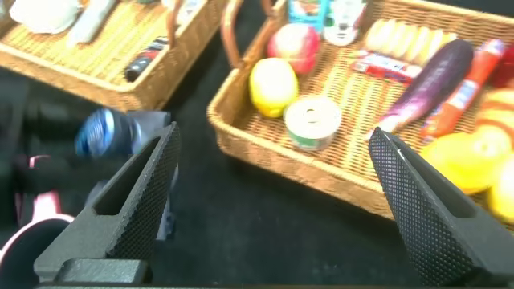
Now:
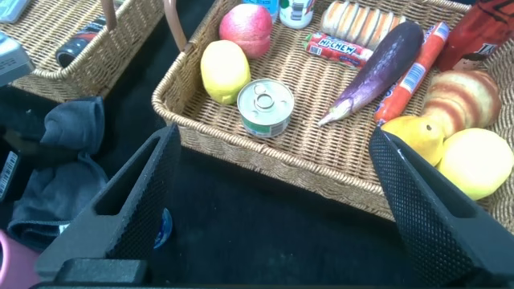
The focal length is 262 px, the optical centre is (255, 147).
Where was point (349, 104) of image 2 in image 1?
[395, 120]
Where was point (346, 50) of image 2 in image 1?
[392, 67]
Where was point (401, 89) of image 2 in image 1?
[450, 107]
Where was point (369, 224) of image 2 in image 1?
hidden
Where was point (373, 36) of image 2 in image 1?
[420, 53]
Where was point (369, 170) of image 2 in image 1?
hidden
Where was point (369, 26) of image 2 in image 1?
[416, 44]
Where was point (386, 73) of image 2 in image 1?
[434, 90]
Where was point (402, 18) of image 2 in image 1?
[452, 35]
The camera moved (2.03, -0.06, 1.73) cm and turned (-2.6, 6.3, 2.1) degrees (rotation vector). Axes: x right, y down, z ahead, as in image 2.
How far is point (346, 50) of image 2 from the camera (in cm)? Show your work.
Same point in image 1: (392, 67)
Lens distortion: small
With the camera's turn undone = (392, 67) rotated by (2.6, -6.3, -2.1) degrees = (356, 54)
Parallax in x = 356 − 346 = 10 px
Pixels from centre = 356 − 255 = 101 px
Depth = (focal length × move right − pixels from centre × move ahead) ÷ parallax = (262 × 2.03 − 101 × 1.73) ÷ 10 = (531.86 − 174.73) ÷ 10 = 357.13 ÷ 10 = 35.7 cm
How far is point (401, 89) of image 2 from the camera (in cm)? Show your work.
Same point in image 1: (450, 107)
Lens distortion: small
With the camera's turn undone = (450, 107) rotated by (2.6, -6.3, -2.1) degrees = (408, 92)
Parallax in x = 408 − 401 = 7 px, too small to triangulate
Depth by eye ≈ 32.5 cm
